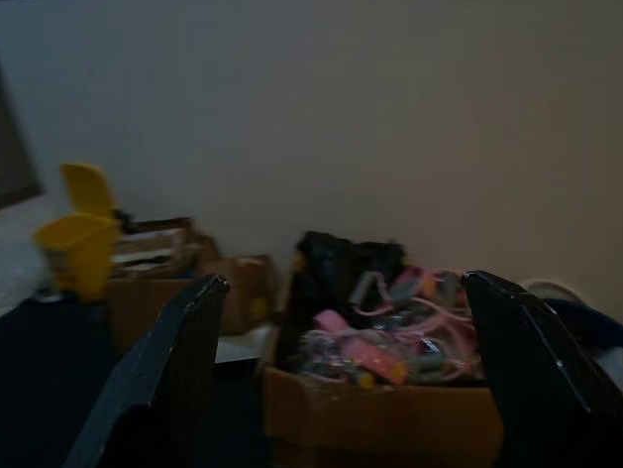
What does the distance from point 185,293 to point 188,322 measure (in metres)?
0.017

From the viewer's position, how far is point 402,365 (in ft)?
2.398

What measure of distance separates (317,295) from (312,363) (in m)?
0.190

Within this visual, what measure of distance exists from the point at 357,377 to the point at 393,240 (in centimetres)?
41.7

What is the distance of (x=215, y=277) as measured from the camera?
0.116 m

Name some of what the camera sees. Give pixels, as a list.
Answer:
- trash box (382, 418)
- yellow bin (80, 246)

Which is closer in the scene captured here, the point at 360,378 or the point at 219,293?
the point at 219,293

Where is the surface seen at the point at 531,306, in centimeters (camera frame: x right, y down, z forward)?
(4.6, 1.5, 8.3)

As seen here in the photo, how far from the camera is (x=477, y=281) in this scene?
10.9 centimetres

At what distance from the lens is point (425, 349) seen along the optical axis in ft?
2.549

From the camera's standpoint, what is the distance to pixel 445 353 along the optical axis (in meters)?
0.761

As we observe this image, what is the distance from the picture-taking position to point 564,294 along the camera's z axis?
927 mm

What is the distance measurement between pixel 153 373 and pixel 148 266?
1.038 metres

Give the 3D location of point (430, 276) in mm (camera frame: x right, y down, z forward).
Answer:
(254, 90, 856)

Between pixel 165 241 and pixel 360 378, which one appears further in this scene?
pixel 165 241

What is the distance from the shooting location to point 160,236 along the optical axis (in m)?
1.068

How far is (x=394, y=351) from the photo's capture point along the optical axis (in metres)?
0.772

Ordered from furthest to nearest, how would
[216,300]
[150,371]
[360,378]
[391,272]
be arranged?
[391,272], [360,378], [216,300], [150,371]
